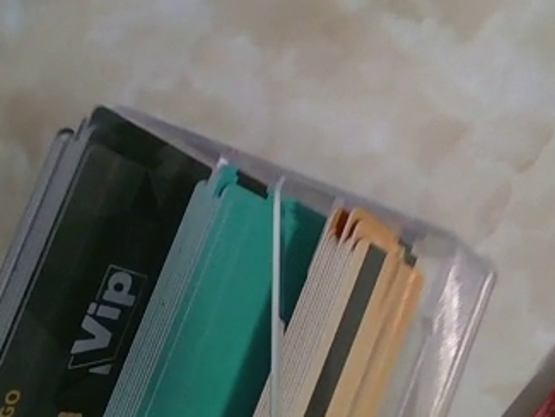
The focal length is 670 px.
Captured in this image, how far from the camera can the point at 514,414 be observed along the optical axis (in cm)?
21.4

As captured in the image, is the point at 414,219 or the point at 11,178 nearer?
the point at 414,219

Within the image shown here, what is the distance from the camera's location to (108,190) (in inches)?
6.83

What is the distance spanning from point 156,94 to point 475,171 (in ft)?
0.390

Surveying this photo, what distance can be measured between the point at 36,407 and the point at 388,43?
165 millimetres

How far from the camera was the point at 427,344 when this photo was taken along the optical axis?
219 millimetres

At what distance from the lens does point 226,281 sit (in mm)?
177

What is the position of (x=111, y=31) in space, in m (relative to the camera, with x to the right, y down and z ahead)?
(-0.064, -0.068, 0.260)

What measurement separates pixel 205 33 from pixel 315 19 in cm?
4.1

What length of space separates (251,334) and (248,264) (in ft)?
0.065

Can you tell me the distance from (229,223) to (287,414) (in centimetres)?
5.2

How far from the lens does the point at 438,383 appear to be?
218 mm

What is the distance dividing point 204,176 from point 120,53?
0.313 feet

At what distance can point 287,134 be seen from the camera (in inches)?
9.52

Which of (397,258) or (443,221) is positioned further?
(443,221)

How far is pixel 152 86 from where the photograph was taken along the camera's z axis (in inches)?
9.98

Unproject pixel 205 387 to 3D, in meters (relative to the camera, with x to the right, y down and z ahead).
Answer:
(-0.019, 0.047, 0.177)

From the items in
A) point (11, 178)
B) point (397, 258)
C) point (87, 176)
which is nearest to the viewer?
point (87, 176)

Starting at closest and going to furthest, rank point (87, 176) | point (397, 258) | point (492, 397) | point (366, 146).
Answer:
point (87, 176), point (397, 258), point (492, 397), point (366, 146)

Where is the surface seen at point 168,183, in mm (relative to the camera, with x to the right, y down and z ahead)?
(-31, -7, 189)

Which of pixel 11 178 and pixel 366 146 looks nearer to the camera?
pixel 366 146

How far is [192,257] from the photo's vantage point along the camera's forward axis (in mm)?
173

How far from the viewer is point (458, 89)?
234 millimetres
